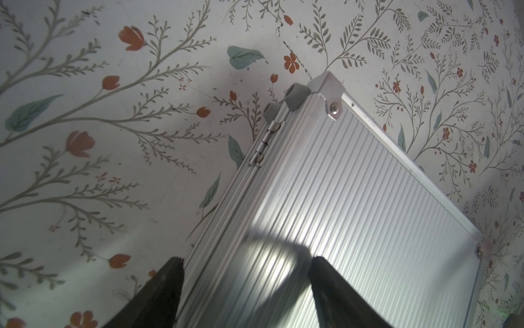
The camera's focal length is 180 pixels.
fingertip move to the lid at pixel <354, 198> (L/R, U/D, F/B)	right by 6.0 centimetres; up by 2.2 centimetres; forward by 2.4 centimetres
